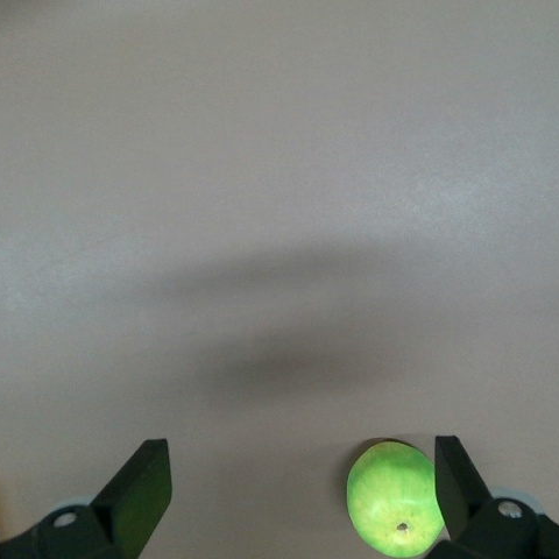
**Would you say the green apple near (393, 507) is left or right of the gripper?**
Right

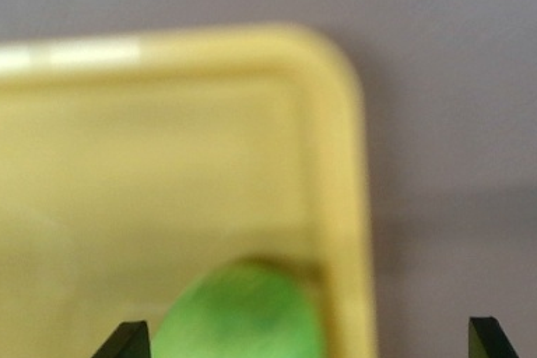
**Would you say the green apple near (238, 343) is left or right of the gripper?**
Left

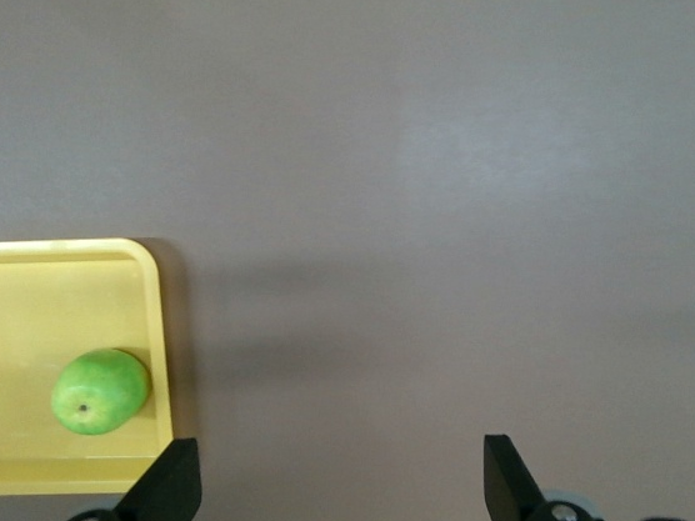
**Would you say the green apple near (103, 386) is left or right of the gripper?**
Left

